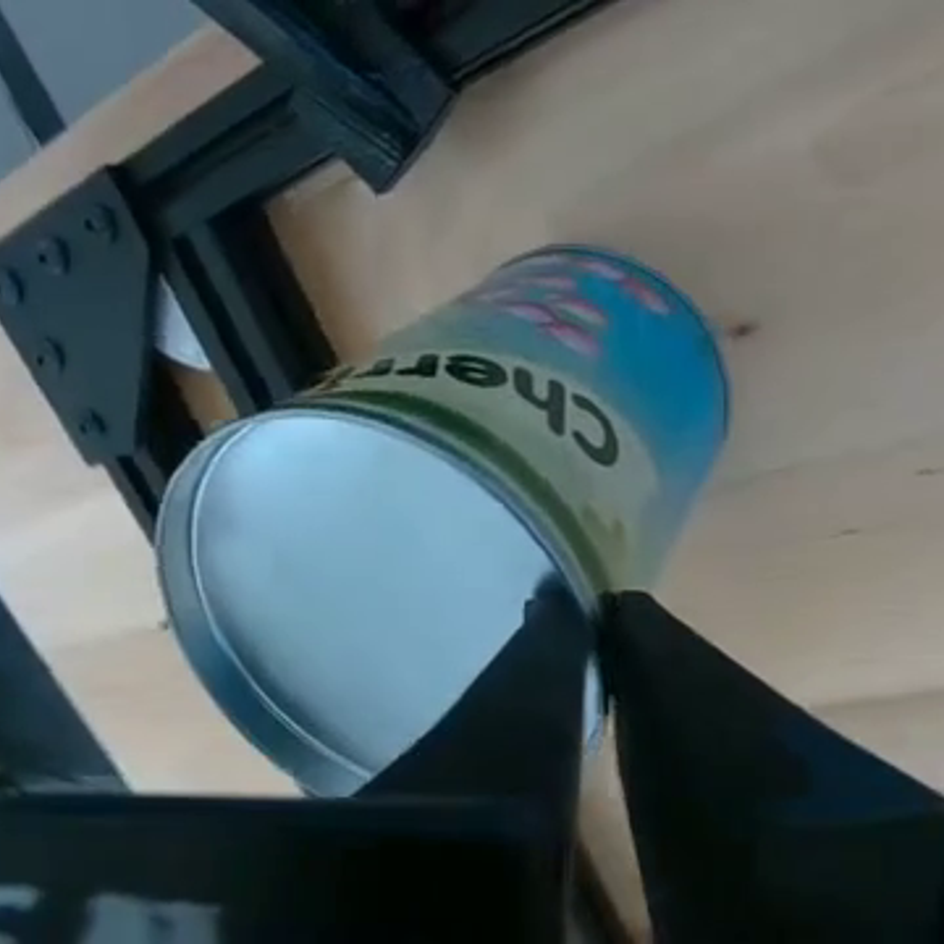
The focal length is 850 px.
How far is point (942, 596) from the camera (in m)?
0.177
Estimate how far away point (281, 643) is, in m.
0.129
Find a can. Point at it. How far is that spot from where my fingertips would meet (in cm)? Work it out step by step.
Where the fingertips would meet: pixel (588, 628), depth ~ 11.0 cm
Can: pixel (483, 468), depth ~ 10.2 cm
Ahead = object depth - fingertip depth = 10.2 - 11.0 = -0.8 cm
Right of the fingertips ~ -1.3 cm
Down from the fingertips ~ -2.0 cm
Distance = sqrt(ahead**2 + right**2 + down**2) = sqrt((-0.8)**2 + (-1.3)**2 + (-2.0)**2) = 2.5 cm
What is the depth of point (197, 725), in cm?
28.8
